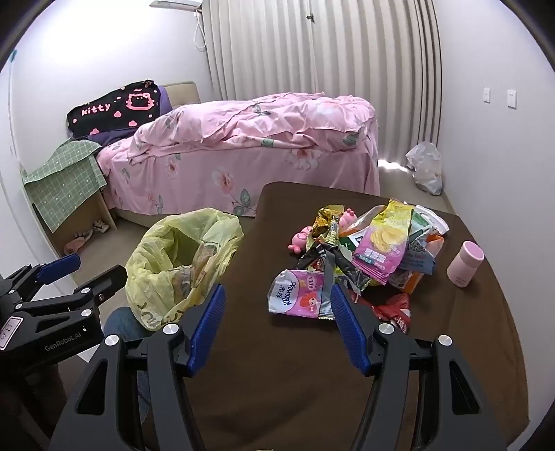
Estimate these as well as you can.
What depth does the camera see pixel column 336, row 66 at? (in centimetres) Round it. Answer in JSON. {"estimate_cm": 165}
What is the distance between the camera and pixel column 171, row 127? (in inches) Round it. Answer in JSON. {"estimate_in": 29}
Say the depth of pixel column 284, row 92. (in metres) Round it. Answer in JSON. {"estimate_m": 2.06}
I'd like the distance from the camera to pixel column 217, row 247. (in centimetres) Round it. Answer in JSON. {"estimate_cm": 34}
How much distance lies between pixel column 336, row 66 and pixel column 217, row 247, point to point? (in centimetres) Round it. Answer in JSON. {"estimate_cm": 229}
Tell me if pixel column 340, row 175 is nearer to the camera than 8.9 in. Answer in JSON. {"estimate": false}
